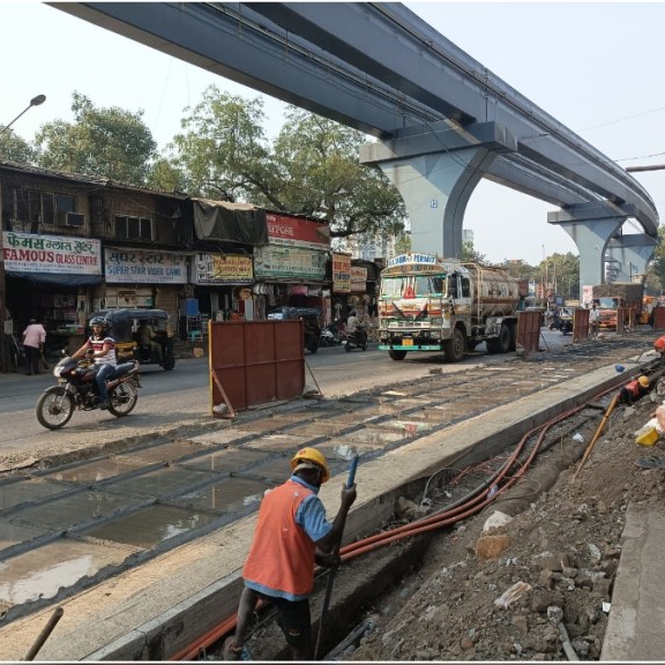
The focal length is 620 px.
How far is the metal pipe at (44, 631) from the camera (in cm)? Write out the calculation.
Opposite edges: (62, 607), (27, 661)
Physical size: about 30.9 cm
Size in pixels = sqrt((62 - 27)^2 + (661 - 607)^2) = 64 px
Depth = focal length * physical size / size in pixels = 620 * 30.9 / 64 = 299.3 cm
